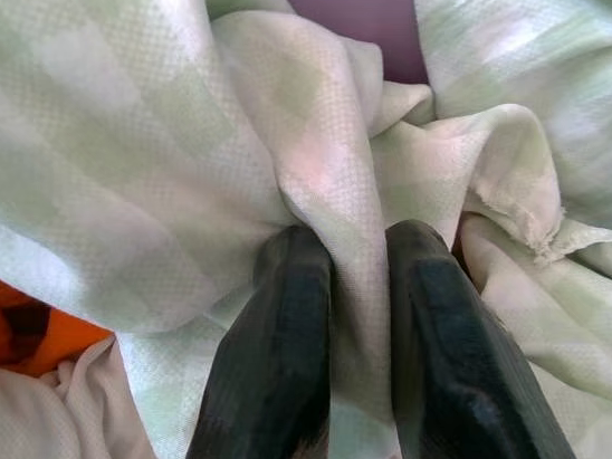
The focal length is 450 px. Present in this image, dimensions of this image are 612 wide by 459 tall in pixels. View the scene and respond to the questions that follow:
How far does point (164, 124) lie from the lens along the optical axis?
7.3 cm

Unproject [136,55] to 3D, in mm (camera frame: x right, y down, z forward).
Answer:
(-28, -29, 74)

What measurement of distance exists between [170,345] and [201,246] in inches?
0.97

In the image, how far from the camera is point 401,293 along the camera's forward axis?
7.0 cm

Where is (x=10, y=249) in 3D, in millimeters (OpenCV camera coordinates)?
(-50, 3, 78)

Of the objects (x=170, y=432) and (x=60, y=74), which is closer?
(x=60, y=74)

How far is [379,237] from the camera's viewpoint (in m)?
0.076

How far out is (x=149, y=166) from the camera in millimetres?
73

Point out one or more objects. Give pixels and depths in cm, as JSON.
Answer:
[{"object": "green checked cloth", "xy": [163, 120], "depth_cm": 7.2}]

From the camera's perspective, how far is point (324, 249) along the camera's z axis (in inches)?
3.03

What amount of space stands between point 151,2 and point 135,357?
0.066 meters

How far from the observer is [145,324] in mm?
83

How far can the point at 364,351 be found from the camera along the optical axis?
7.5 centimetres

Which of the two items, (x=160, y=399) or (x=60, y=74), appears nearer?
(x=60, y=74)

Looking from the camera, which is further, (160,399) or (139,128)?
(160,399)

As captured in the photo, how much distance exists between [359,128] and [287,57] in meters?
0.022

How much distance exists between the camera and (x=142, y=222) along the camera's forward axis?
73 millimetres

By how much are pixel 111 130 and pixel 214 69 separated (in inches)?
0.75
